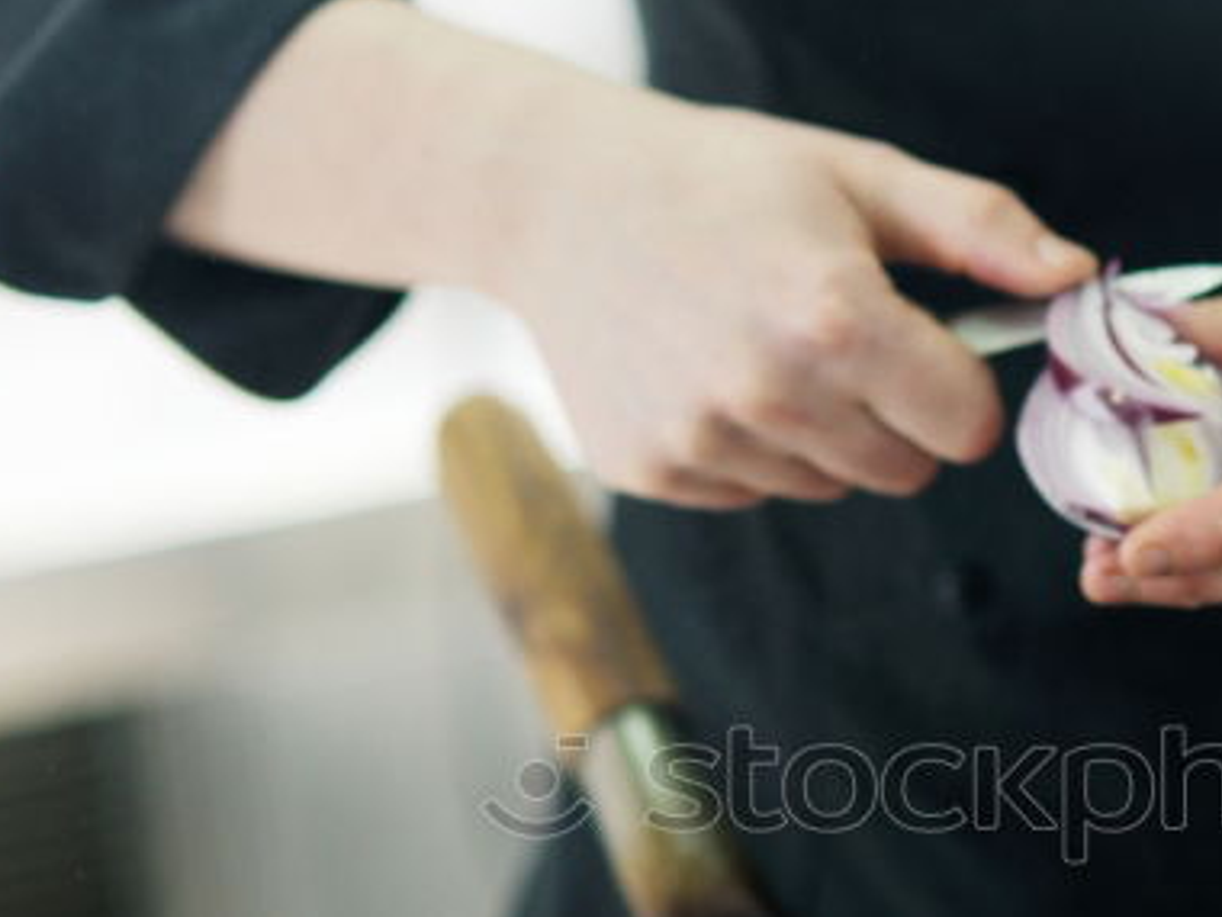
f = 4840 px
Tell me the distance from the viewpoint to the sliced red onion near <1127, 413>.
1.136m
